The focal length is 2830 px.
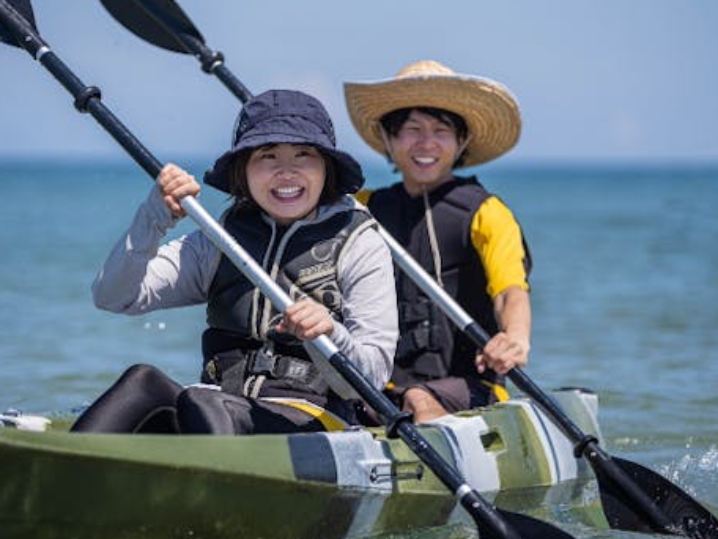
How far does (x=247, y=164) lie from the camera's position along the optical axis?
8.70 metres

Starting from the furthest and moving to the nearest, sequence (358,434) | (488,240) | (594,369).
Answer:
(594,369) > (488,240) > (358,434)

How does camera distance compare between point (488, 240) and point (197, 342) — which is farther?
point (197, 342)

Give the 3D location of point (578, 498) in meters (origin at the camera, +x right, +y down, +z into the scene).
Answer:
(0.81, 0.85, 10.46)

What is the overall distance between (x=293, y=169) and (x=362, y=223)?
15.0 inches

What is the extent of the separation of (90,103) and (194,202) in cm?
91

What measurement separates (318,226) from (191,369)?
10838 millimetres

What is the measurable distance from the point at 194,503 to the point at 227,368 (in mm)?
1460

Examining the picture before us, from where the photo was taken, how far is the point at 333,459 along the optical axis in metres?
7.82

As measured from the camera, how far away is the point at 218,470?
720cm

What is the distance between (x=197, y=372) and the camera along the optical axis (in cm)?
1926

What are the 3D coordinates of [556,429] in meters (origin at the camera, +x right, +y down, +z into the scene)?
(0.72, 0.58, 10.31)

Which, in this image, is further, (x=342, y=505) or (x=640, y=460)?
(x=640, y=460)

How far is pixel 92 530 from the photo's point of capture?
23.0ft

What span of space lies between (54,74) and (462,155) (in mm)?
2924

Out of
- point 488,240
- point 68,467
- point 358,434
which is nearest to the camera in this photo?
point 68,467

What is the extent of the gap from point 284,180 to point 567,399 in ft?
8.47

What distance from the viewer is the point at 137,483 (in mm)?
6972

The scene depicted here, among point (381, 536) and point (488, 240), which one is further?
point (488, 240)

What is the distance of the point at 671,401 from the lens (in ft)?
52.7

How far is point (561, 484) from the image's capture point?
10.2m

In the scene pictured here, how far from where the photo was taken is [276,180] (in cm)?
857

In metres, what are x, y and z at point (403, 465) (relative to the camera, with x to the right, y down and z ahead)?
(0.13, 0.58, 8.30)
